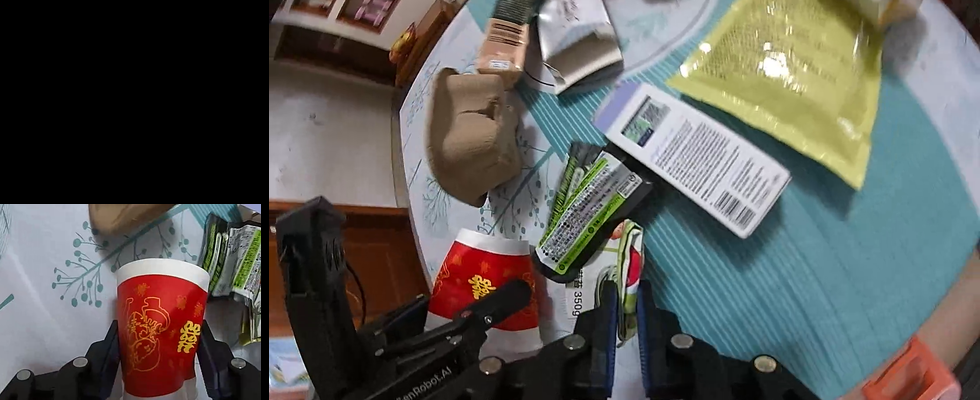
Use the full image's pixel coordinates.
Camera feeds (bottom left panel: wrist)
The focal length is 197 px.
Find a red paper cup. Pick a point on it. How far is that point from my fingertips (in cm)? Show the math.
Where the fingertips would meet: at (155, 327), depth ≈ 13.1 cm
Red paper cup: at (157, 334), depth ≈ 8.5 cm
Forward = object depth − fingertip depth = 8.5 − 13.1 = -4.6 cm
Right of the fingertips ≈ 0.1 cm
Down from the fingertips ≈ -0.9 cm
Straight-line distance = √(forward² + right² + down²) = √((-4.6)² + 0.1² + (-0.9)²) = 4.7 cm
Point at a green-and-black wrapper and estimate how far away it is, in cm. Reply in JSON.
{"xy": [240, 261], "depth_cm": 13.3}
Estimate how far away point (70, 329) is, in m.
0.128
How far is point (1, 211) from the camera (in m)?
0.119
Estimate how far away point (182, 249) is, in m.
0.152
